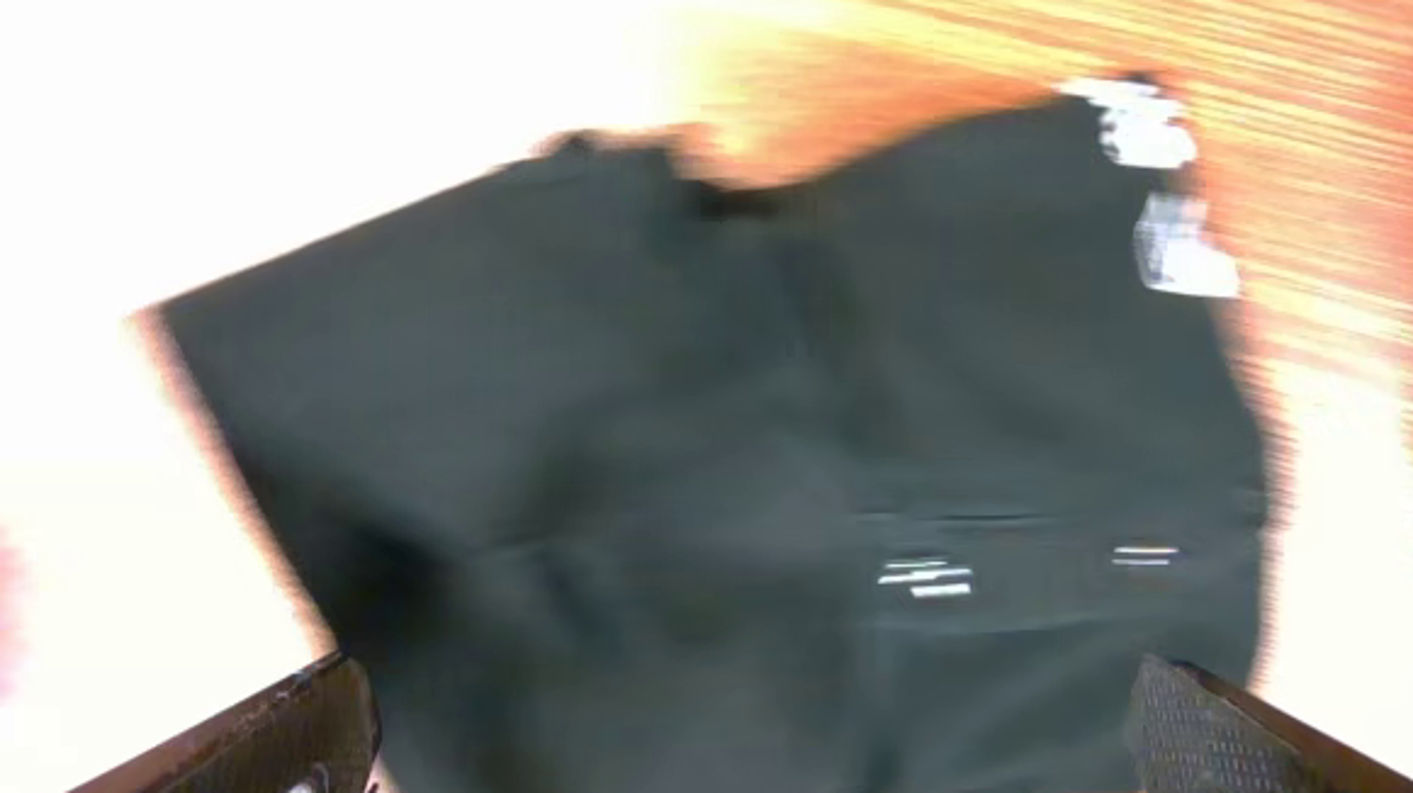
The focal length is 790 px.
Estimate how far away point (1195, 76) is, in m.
0.214
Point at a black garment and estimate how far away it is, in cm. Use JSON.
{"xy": [628, 405], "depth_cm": 22.5}
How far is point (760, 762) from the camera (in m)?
0.229
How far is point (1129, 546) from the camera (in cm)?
22.0
